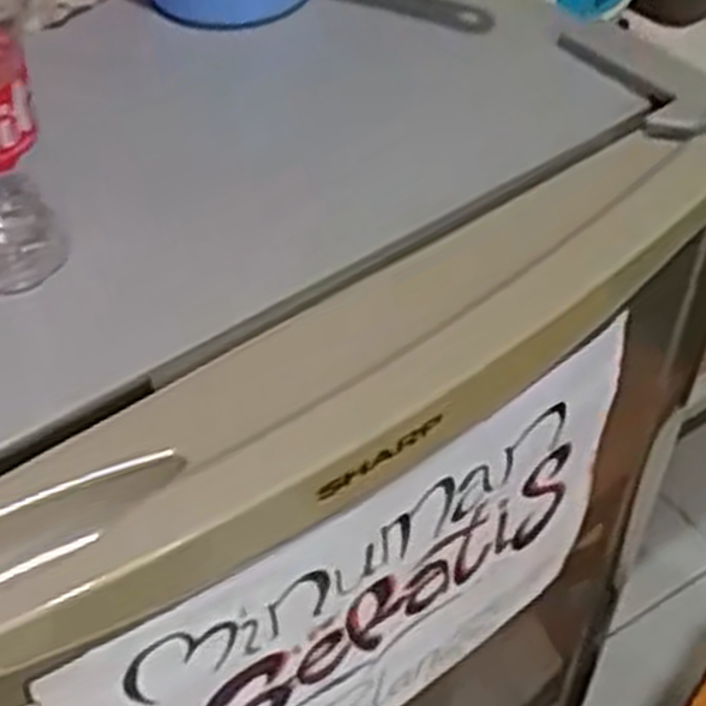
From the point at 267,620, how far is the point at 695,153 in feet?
0.888

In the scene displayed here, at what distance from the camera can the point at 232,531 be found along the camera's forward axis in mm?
394

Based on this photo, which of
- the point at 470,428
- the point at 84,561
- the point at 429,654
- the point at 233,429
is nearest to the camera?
the point at 84,561

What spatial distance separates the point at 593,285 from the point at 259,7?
0.269 m

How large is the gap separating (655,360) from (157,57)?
0.291 metres

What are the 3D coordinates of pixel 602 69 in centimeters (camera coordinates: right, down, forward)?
(11.9, -13.9, 57.5)

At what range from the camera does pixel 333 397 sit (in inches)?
16.60

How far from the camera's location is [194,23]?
60.4 cm

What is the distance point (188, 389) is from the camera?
444 millimetres

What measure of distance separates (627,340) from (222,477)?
217mm

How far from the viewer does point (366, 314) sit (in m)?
0.458

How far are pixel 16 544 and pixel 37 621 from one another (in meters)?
0.036

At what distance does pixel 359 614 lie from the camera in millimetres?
501

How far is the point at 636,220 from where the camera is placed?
1.600ft

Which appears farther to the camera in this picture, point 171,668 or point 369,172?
point 369,172

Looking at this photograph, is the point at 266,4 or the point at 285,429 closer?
the point at 285,429

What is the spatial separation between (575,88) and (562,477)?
0.627 ft

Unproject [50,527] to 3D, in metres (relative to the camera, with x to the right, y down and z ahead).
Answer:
(-0.108, 0.063, 0.391)

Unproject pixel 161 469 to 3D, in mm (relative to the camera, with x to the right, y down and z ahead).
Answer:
(-70, 43, 405)

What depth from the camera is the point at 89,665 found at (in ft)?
1.301

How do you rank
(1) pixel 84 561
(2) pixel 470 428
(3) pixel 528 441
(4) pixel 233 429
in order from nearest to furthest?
(1) pixel 84 561, (4) pixel 233 429, (2) pixel 470 428, (3) pixel 528 441

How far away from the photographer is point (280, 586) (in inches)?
17.25

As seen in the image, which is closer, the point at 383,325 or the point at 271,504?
the point at 271,504
